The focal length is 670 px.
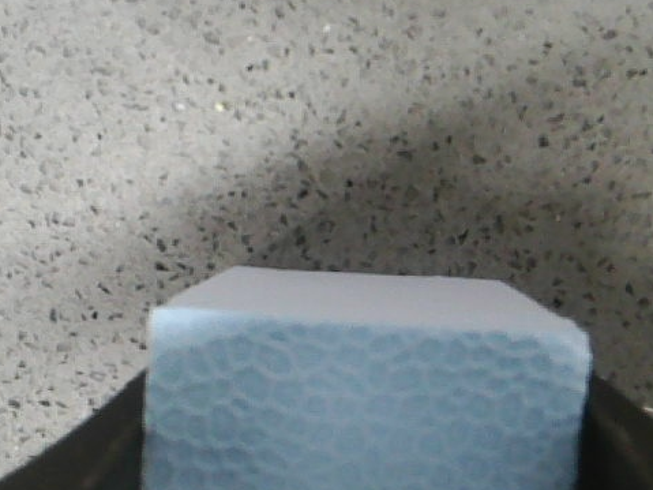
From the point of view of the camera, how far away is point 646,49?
0.144 metres

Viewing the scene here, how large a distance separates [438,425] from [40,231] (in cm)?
10.7

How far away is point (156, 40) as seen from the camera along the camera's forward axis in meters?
0.152

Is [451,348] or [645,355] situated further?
[645,355]

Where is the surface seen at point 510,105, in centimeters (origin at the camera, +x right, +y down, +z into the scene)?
(4.1, -3.1, 14.7)

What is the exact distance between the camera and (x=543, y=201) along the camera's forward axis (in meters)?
0.148

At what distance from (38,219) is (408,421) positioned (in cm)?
10.5

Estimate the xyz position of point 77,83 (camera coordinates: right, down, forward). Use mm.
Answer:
(-56, -37, 154)

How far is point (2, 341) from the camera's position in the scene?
0.519ft

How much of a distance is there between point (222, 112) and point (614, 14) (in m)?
0.090

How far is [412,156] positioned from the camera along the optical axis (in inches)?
5.88

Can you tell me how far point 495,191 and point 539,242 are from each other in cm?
1.5

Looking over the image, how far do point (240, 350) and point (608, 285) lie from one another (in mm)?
94

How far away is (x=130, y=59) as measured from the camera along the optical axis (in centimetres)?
15.3

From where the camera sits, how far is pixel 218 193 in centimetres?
15.3

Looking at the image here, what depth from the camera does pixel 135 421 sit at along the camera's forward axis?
3.55 inches

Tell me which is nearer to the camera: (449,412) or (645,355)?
(449,412)

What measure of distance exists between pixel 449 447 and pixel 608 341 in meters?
0.075

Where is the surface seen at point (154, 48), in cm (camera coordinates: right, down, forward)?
(-3.9, -4.4, 15.2)

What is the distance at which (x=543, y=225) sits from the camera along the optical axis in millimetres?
148
